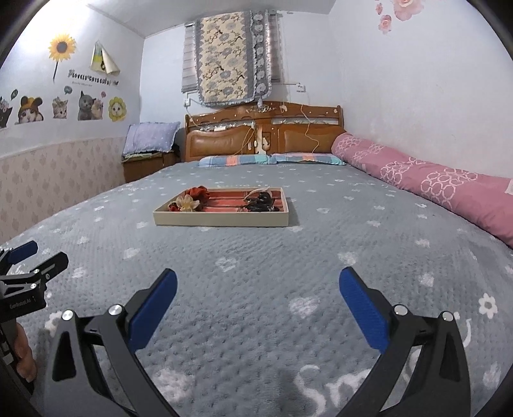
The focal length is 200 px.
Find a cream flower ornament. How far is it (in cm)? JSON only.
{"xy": [184, 203], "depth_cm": 49.4}
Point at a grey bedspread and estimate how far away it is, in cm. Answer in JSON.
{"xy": [259, 333], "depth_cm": 17.2}
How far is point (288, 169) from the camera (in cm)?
132.9
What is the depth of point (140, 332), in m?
0.060
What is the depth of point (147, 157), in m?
1.810
